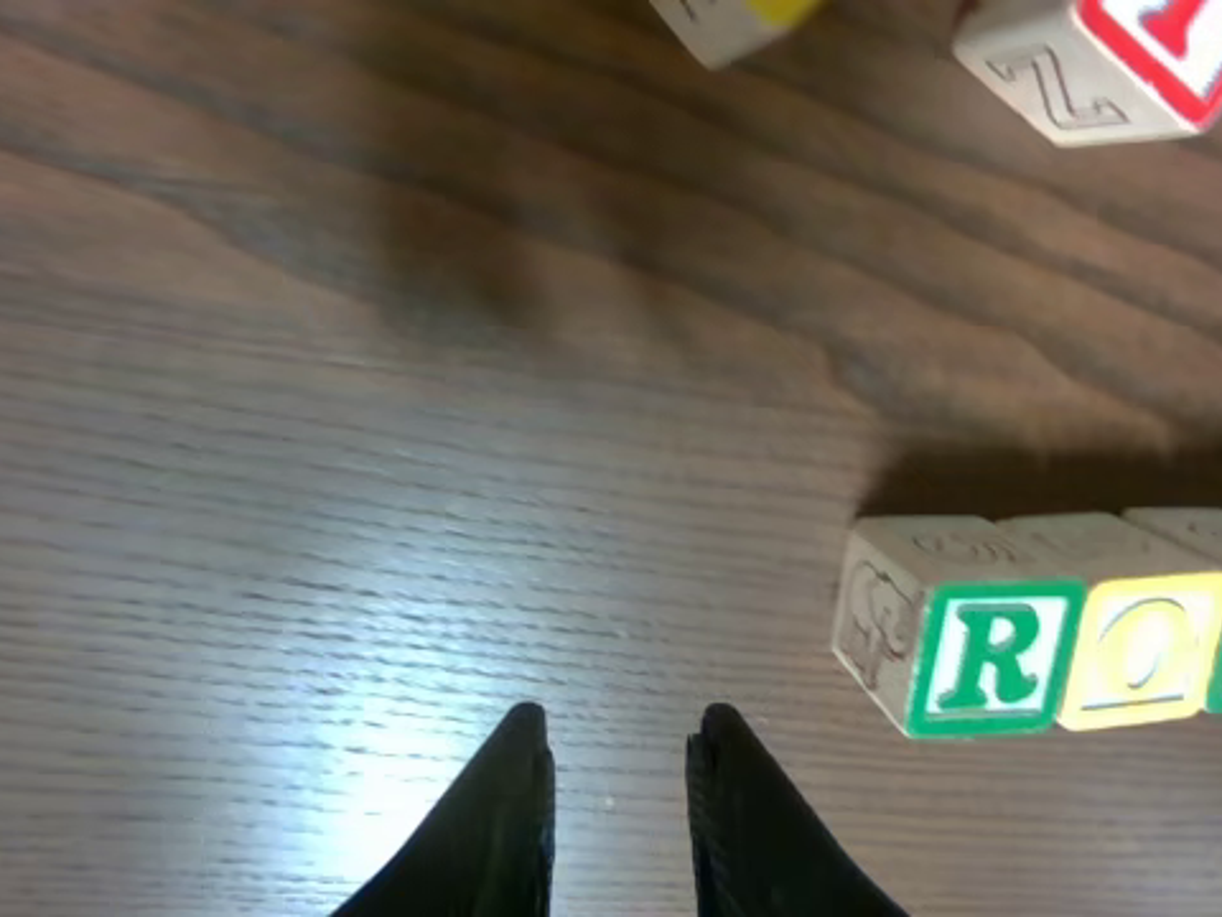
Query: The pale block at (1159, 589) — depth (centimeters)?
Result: 14.3cm.
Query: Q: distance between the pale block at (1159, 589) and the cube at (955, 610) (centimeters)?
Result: 3.9cm.
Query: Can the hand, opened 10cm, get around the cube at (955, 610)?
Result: Yes.
